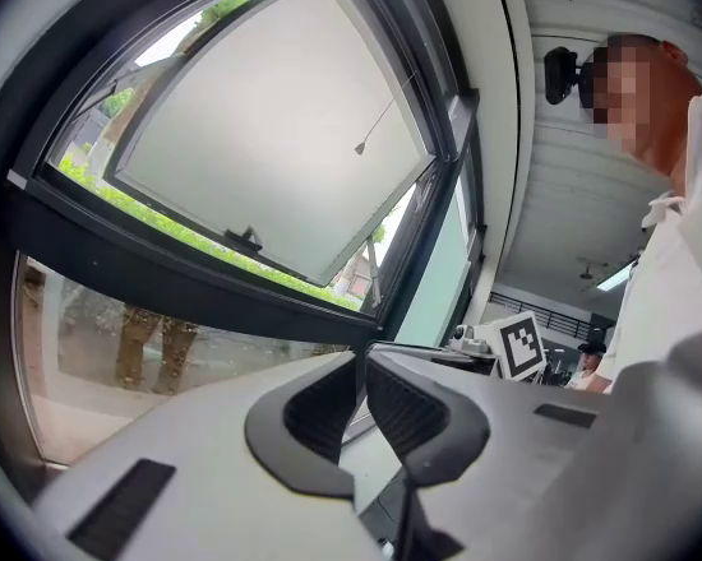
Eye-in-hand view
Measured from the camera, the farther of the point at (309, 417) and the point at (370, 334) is the point at (370, 334).
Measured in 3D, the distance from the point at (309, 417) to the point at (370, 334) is 58.6 cm.
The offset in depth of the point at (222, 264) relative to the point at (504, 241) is -204.5 cm.
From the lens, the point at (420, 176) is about 73.0 cm away.
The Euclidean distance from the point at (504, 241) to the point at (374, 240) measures 263.9 cm.
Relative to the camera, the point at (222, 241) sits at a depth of 48.6 cm.
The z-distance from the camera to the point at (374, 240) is 79.0 cm.
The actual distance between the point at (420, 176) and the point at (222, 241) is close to 78.9 cm.
